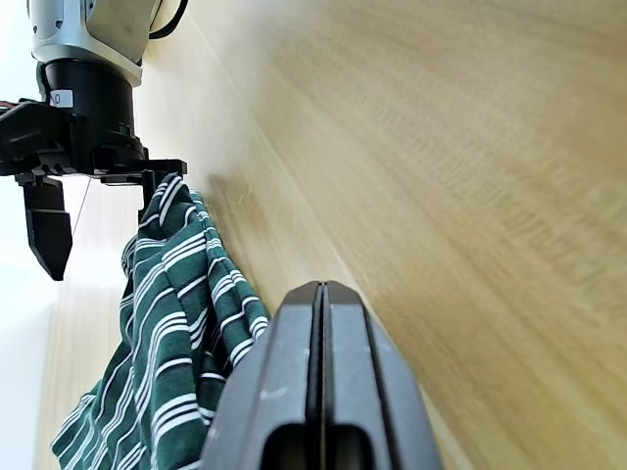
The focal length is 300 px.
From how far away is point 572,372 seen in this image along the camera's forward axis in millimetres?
66

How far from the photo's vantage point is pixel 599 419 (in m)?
0.061

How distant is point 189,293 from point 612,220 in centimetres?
18.2

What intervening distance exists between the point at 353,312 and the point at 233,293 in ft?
0.348

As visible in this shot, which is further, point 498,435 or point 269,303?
point 269,303

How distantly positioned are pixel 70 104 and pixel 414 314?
0.253 m

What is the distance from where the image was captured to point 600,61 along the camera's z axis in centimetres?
7.0

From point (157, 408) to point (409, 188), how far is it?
141 millimetres

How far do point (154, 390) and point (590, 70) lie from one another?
192mm

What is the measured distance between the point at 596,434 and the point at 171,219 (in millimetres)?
227

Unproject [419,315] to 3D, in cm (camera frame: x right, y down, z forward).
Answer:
(3.3, 2.0, 9.5)

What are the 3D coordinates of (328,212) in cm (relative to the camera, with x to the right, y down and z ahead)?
(0.5, -1.9, 13.5)

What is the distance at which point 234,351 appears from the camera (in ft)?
0.430

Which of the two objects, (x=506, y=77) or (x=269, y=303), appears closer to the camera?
(x=506, y=77)

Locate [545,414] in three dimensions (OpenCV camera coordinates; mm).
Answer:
(53, 37, 68)

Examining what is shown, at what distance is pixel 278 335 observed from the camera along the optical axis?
6.9 centimetres

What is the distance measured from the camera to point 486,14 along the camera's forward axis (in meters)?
0.092

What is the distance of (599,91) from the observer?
69mm

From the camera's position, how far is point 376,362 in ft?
0.208

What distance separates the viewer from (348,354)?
0.211 feet

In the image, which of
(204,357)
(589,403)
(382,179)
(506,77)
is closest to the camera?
(589,403)

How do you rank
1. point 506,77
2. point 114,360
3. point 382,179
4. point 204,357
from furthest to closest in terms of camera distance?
1. point 114,360
2. point 204,357
3. point 382,179
4. point 506,77
